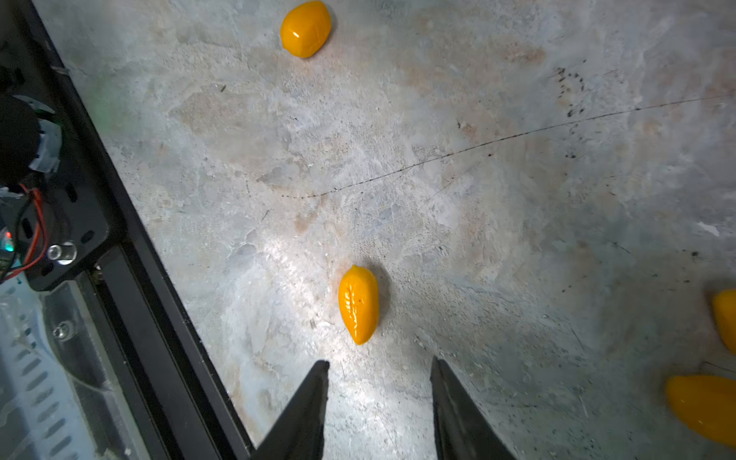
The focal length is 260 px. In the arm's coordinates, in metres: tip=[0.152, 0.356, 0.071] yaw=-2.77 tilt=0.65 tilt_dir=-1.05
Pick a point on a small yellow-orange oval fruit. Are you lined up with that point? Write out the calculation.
Small yellow-orange oval fruit: at (358, 285)
Where the gripper would land, going straight down: (387, 336)
Offset right in the picture ~ -0.014 m
Offset up in the picture ~ 0.029 m
Picture right, in the arm's axes = (cos(yaw), sin(yaw)) = (cos(-2.77), sin(-2.77)) = (-0.932, -0.363)
Picture up, in the arm's axes = (-sin(yaw), cos(yaw)) = (0.363, -0.932)
Move = offset right * picture right + offset up * picture up = -0.014 * (-0.932, -0.363) + 0.029 * (0.363, -0.932) = (0.024, -0.022) m
Goal = tip + move = (0.152, 0.356) + (0.024, -0.022) = (0.176, 0.334) m
Length of the move = sqrt(0.024**2 + (-0.022)**2) = 0.033 m
Lined up (within 0.02 m)? 0.033 >= 0.02, so no
